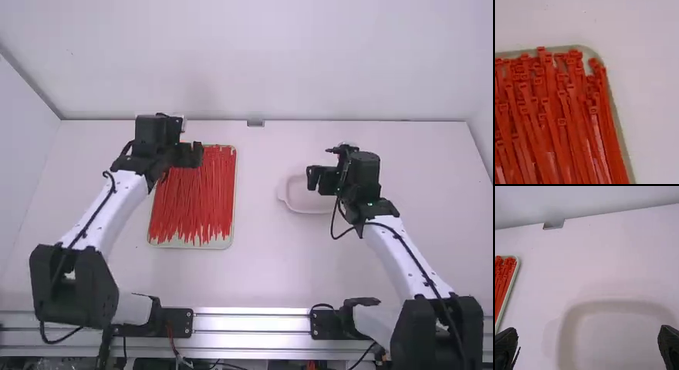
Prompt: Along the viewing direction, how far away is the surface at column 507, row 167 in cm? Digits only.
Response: 27.4

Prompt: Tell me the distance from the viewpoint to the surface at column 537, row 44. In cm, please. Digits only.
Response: 34.3

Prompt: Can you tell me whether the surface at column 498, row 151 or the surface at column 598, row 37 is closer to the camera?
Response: surface at column 498, row 151

